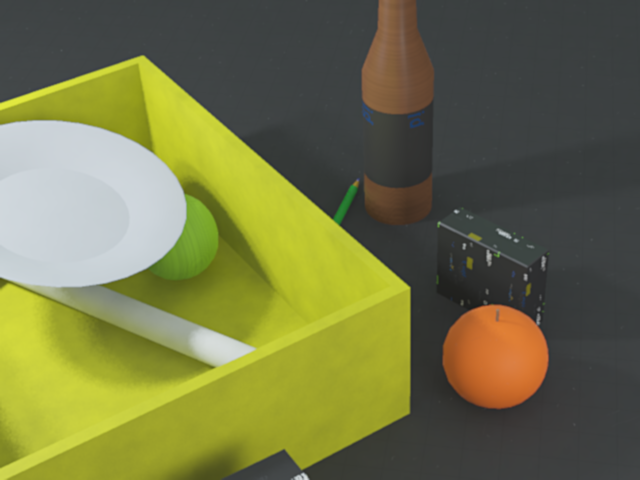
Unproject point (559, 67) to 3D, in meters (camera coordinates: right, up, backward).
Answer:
(0.252, 0.181, -1.279)

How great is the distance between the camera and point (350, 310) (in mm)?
805

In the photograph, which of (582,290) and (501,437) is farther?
(582,290)

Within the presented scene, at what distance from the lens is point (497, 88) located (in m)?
1.25

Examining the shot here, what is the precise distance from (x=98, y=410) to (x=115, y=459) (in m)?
0.17

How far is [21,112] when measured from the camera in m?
1.04

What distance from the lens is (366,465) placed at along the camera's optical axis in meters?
0.86

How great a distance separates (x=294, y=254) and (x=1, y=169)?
25.3 cm

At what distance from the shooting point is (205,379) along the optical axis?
2.492 feet

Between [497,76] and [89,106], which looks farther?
[497,76]

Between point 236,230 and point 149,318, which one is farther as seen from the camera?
point 236,230

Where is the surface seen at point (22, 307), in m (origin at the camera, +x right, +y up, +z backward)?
(-0.245, -0.056, -1.003)

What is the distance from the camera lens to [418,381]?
3.018 feet

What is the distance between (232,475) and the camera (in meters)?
0.76

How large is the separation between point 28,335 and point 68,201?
0.367ft

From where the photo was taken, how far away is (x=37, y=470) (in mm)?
712

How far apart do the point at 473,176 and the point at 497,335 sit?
30.1cm

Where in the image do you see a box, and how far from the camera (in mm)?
(489, 266), 937 mm
